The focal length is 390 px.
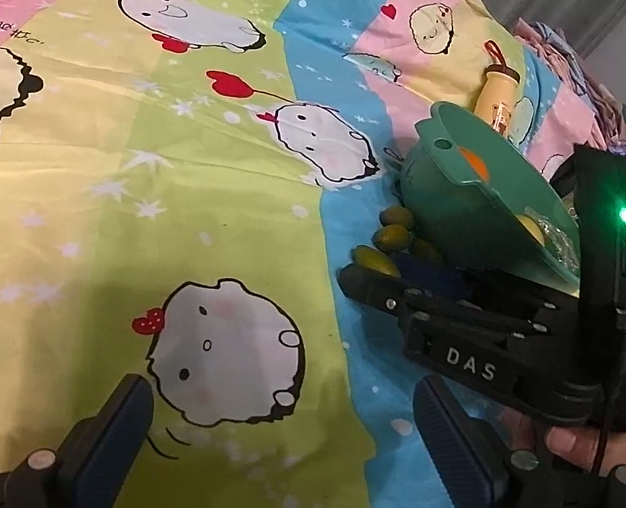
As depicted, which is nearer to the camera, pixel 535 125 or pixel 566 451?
pixel 566 451

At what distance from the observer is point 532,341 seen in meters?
0.13

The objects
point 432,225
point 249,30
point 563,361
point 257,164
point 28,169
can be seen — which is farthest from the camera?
point 249,30

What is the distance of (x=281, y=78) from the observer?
1.139 ft

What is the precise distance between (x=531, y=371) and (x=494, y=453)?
0.06 metres

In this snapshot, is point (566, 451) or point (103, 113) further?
point (103, 113)

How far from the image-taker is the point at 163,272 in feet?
0.53

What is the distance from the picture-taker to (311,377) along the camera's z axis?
168 mm

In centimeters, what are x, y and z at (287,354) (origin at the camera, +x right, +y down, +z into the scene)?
(-1.1, 4.5, 16.9)

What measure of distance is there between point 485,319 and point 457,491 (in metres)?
0.09

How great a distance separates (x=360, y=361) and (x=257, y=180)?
0.12 meters

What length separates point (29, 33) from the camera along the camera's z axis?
0.669 ft

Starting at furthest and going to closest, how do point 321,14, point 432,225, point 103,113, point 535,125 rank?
point 535,125 > point 321,14 > point 432,225 > point 103,113

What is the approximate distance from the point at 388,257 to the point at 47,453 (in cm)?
20.7

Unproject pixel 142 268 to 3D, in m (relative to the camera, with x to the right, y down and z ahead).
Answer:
(-0.073, 0.005, 0.157)

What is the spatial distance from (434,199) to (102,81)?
24.2cm

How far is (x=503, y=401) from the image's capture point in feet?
0.41

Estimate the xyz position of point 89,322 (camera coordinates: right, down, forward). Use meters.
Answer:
(-0.084, 0.025, 0.129)

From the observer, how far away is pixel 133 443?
0.09m

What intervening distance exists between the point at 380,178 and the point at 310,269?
0.13m

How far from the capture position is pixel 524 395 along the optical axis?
121 millimetres

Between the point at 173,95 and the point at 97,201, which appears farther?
the point at 173,95

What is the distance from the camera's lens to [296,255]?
21.3 centimetres
